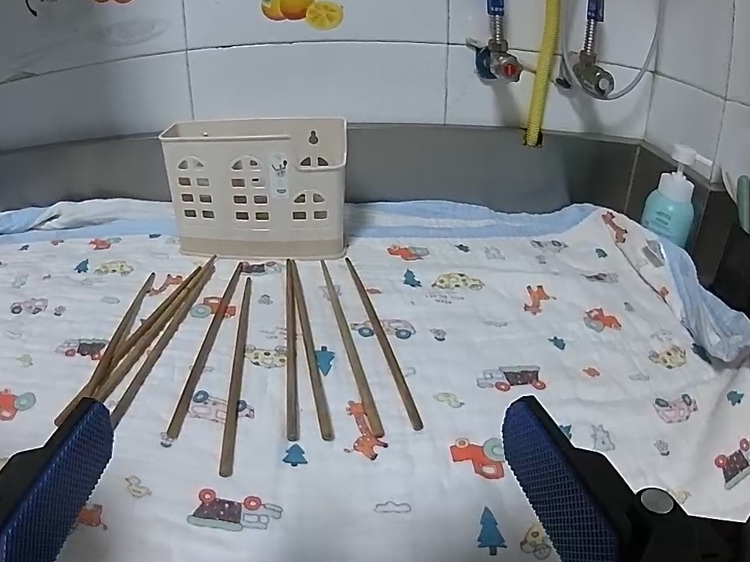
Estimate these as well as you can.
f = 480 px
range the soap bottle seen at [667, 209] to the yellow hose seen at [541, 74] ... 235 millimeters
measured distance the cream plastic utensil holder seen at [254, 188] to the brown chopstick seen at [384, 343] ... 210 millimeters
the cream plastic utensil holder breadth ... 190 millimeters
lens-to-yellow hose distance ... 535 millimeters
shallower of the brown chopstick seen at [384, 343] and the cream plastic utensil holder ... the brown chopstick
